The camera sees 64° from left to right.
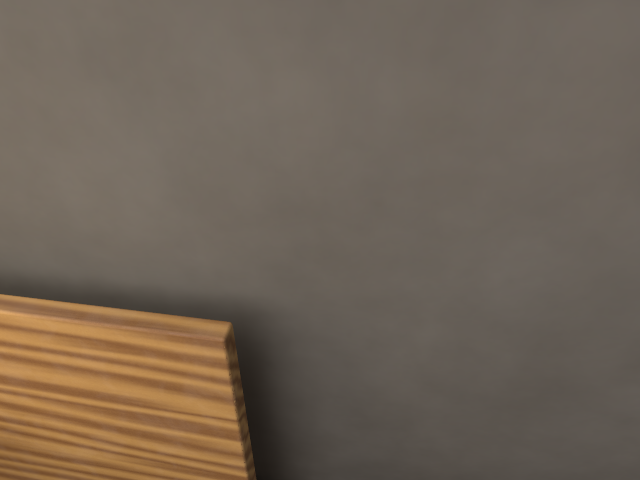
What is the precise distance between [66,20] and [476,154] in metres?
0.444

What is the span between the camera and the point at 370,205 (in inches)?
24.36

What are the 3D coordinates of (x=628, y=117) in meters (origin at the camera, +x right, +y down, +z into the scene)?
(0.295, -0.117, 0.492)

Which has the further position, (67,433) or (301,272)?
(67,433)

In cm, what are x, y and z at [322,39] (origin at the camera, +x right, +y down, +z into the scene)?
(0.2, -19.1, 49.0)

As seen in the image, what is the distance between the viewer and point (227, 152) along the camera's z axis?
600 millimetres

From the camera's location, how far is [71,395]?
0.788 metres

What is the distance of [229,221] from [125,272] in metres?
0.225

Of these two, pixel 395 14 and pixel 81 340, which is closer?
pixel 395 14

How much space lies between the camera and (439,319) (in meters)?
0.741

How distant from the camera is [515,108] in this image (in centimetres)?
50.5

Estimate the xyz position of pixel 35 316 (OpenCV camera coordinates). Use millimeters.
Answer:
(-381, 103, 689)

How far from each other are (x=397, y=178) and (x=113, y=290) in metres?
0.508

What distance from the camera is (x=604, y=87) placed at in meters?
0.476

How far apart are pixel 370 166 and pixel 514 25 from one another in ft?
0.660

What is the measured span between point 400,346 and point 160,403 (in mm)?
371

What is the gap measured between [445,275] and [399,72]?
28.9 centimetres

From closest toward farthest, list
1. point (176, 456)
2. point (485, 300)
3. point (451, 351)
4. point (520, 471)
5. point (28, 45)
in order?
point (28, 45), point (485, 300), point (451, 351), point (176, 456), point (520, 471)

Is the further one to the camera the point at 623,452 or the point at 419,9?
the point at 623,452

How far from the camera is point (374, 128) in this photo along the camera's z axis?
0.546m

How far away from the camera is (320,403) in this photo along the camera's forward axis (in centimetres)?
96.4

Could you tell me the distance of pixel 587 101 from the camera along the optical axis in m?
0.488

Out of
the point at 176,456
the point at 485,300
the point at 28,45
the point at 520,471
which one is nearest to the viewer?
the point at 28,45
